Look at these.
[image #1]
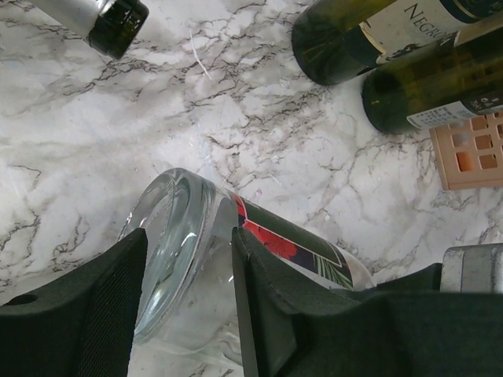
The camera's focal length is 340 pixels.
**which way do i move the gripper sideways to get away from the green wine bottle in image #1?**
Left.

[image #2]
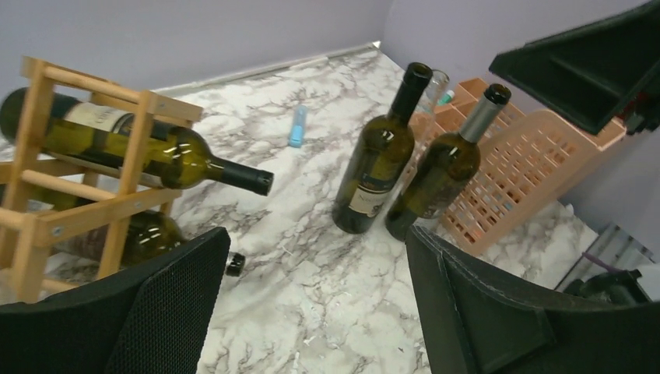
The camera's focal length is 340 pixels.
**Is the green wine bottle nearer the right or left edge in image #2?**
Left.

